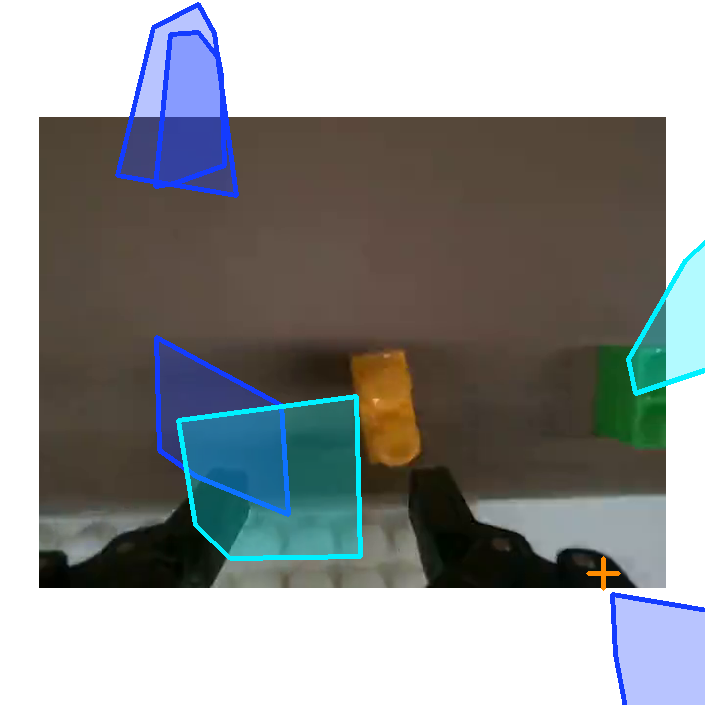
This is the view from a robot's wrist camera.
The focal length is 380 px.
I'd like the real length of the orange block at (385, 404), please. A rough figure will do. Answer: 65 millimetres
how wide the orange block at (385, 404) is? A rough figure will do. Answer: 33 millimetres
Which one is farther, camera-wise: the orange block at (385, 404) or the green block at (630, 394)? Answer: the green block
